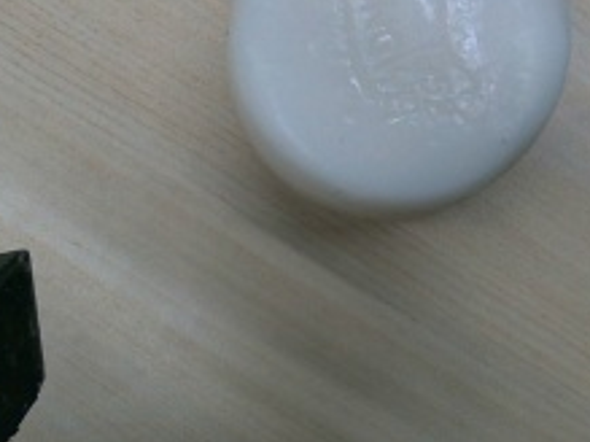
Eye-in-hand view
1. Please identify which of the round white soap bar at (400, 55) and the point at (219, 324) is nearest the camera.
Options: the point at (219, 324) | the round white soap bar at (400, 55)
the round white soap bar at (400, 55)
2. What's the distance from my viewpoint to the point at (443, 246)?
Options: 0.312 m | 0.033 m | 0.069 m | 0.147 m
0.147 m
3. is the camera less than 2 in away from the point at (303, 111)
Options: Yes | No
No
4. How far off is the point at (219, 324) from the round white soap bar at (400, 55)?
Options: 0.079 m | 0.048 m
0.079 m
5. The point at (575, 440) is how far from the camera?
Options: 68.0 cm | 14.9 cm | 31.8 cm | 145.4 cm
14.9 cm
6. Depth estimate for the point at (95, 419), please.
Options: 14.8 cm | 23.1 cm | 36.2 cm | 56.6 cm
14.8 cm
